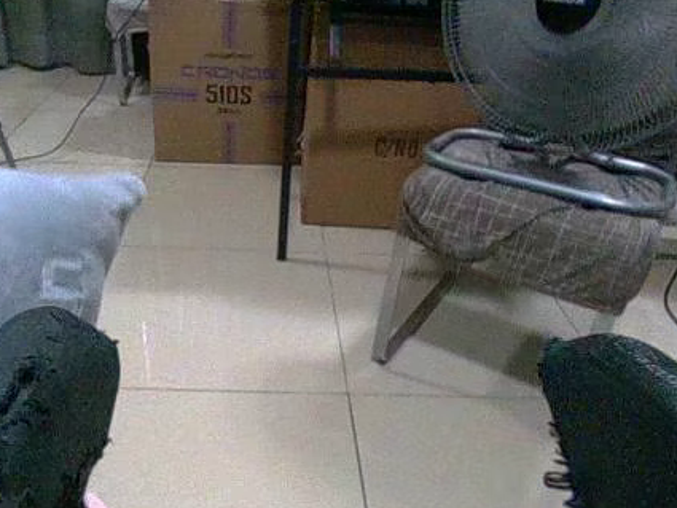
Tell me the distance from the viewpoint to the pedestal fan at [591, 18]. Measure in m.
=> 0.986 meters
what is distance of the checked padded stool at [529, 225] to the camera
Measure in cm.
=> 102.2 centimeters
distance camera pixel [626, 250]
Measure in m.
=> 0.971 meters
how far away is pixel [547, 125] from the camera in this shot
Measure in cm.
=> 113.5 centimeters
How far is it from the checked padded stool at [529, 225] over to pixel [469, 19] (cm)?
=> 36.0 centimeters
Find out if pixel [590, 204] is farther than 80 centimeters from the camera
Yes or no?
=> yes
